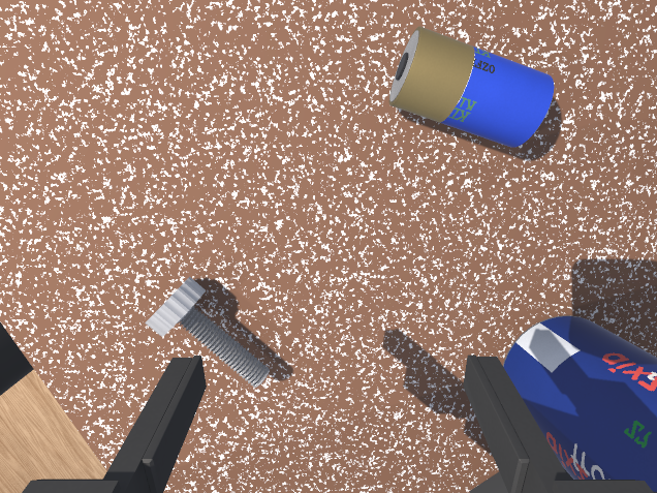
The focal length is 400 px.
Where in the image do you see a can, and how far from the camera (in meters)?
(590, 398), 0.165 meters

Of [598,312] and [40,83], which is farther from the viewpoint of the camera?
[598,312]

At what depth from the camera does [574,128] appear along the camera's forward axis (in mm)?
202

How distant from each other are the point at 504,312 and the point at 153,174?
0.196m

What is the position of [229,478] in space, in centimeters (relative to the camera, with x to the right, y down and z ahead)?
(-5.6, 13.2, 23.0)

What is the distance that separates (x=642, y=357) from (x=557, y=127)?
0.113 meters

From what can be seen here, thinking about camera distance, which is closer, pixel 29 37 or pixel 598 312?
pixel 29 37

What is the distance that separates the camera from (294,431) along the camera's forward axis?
8.94 inches

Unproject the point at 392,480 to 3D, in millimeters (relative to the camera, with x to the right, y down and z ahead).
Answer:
(38, 138, 238)

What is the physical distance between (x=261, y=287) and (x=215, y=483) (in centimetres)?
12.0

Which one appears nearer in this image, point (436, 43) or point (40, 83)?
point (436, 43)

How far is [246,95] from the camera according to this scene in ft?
0.618

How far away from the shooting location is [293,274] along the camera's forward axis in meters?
0.208

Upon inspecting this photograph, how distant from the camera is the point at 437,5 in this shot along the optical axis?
186 mm

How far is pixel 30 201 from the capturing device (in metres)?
0.192

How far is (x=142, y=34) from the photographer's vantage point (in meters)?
0.180

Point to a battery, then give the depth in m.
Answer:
[470,89], 0.163 m

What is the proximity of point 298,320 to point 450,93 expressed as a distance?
131mm

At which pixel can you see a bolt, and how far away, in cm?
[206, 332], 19.2 cm

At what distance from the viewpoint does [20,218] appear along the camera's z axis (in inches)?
7.59
